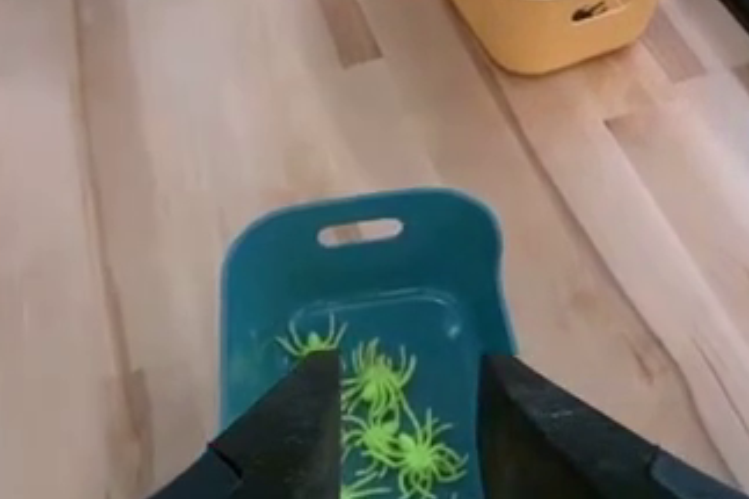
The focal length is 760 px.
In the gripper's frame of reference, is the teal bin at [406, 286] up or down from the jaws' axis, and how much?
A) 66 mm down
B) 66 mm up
A) 66 mm down
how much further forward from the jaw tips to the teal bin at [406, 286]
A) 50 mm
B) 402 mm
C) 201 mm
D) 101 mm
C) 201 mm
